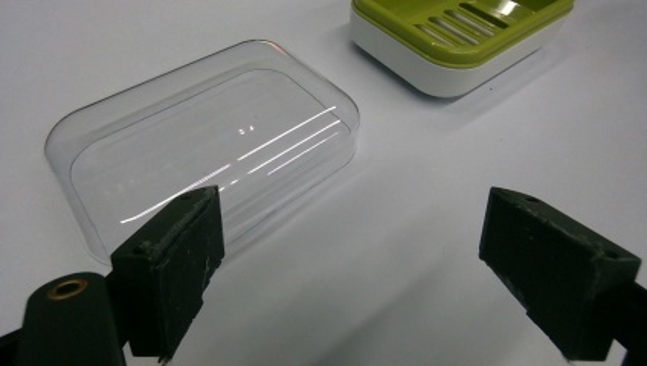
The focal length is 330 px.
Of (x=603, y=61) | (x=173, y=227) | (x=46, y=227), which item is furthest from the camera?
(x=603, y=61)

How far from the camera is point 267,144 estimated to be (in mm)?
186

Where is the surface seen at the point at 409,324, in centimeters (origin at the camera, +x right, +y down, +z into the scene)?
(3.5, 5.8, 13.6)

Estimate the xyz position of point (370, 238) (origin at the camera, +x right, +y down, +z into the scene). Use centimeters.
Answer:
(2.2, 2.6, 15.7)

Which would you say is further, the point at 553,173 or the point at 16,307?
the point at 553,173

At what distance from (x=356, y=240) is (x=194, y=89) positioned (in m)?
0.14

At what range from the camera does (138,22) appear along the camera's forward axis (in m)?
0.25

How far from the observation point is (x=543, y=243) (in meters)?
0.08

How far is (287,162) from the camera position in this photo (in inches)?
7.05

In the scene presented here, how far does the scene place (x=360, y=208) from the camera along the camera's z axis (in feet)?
0.54

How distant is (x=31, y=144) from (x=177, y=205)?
16.5 centimetres

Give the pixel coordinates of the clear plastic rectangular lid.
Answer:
(206, 153)

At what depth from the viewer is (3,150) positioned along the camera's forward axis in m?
0.18

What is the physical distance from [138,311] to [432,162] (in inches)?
6.16

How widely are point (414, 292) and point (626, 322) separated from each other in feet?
0.27

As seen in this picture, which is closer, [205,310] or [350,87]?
[205,310]

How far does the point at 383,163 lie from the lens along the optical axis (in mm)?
181

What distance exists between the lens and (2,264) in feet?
0.48
